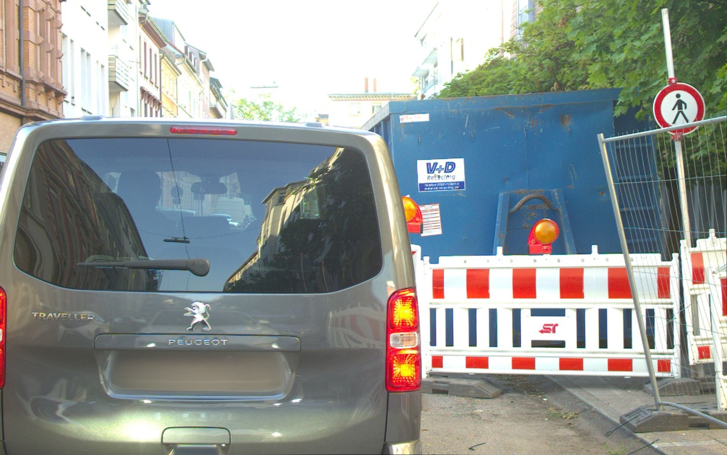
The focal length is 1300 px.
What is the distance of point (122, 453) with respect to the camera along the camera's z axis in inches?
192

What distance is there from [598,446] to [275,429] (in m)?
4.26

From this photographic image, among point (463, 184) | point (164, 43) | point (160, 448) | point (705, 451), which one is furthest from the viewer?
point (164, 43)

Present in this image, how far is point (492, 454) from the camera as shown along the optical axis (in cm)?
840

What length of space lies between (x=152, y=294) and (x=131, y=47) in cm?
5077

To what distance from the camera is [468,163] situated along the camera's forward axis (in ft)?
40.1

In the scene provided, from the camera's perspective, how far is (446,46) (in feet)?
259

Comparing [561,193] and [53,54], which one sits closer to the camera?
[561,193]

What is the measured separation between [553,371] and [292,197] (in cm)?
602

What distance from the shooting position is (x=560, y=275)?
10.6 meters

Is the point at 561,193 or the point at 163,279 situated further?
the point at 561,193

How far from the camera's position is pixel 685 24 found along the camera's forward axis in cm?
1075

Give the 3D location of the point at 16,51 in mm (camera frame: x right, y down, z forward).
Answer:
(-8512, -4189, 31995)

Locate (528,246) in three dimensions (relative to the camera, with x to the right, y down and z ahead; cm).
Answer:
(159, 22, 1227)

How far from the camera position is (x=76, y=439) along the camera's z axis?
4901mm

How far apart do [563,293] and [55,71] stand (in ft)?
90.9

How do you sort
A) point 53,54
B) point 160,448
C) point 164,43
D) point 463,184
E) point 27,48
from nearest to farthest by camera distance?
point 160,448
point 463,184
point 27,48
point 53,54
point 164,43

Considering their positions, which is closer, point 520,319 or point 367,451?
point 367,451

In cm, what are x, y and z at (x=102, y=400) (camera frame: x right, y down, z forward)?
(-98, 67, 491)

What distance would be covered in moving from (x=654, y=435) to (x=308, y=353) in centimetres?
424

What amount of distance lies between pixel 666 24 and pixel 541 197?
2.20 metres

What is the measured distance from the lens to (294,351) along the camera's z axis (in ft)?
16.2

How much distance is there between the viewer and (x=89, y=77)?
1675 inches
